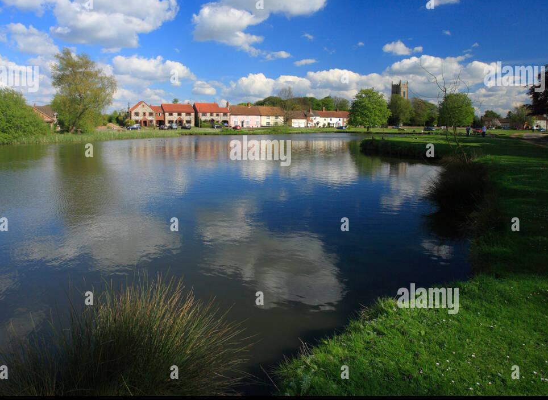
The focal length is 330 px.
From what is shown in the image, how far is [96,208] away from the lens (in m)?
14.4

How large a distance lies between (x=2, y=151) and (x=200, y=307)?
4228 centimetres

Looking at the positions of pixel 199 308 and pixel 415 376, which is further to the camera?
pixel 199 308

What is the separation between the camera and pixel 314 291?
25.5 ft

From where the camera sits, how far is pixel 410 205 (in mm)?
15575

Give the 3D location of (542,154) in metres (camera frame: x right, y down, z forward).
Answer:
(17.47, -3.03, 22.41)

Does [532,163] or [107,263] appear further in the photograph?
[532,163]

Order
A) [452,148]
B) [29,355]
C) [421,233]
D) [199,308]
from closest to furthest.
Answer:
[29,355], [199,308], [421,233], [452,148]

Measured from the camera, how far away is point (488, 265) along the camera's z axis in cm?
743

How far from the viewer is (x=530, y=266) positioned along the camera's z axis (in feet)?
22.5

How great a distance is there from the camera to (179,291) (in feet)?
23.8

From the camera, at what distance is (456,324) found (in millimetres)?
5193

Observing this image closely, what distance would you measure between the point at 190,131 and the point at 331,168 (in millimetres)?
58341

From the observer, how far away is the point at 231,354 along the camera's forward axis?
5518mm

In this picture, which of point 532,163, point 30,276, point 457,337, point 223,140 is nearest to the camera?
point 457,337

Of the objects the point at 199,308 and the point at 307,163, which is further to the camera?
the point at 307,163

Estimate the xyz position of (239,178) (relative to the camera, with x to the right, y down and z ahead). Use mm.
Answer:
(-2367, -1447, 22248)

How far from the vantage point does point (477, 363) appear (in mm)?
4217

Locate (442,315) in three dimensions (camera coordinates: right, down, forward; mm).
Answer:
(2666, 1814, 5572)

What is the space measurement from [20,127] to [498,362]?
2311 inches

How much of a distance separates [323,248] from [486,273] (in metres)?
4.29

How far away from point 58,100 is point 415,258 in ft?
215

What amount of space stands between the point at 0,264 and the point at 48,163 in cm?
2249
